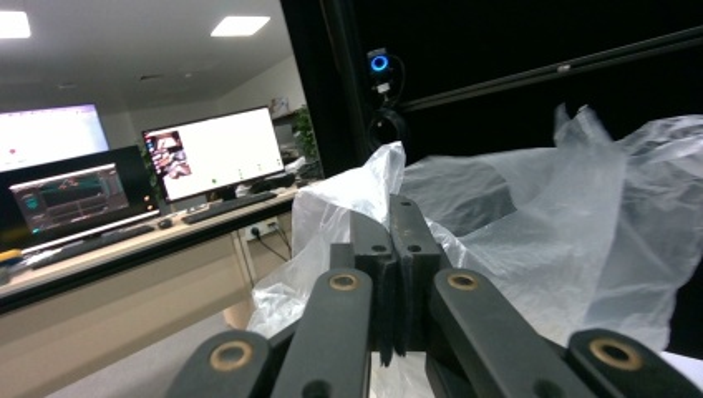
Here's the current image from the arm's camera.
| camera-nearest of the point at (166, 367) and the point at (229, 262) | the point at (229, 262) |
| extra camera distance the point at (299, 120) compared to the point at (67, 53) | 1.7 meters |
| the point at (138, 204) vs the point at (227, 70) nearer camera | the point at (138, 204) |
